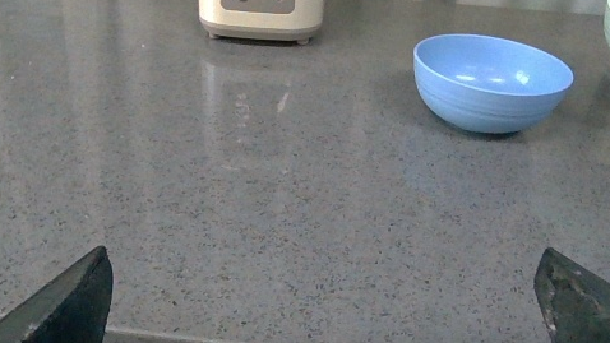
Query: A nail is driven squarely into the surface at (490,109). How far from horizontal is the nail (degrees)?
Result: 18
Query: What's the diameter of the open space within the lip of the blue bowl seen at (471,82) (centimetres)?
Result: 12.7
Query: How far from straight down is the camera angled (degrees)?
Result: 57
